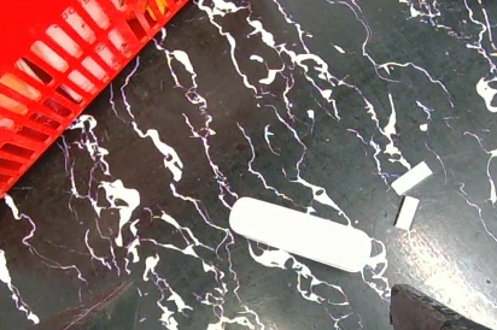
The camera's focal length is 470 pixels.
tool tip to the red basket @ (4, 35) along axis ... 18.9 centimeters.
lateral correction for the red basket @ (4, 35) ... Left.
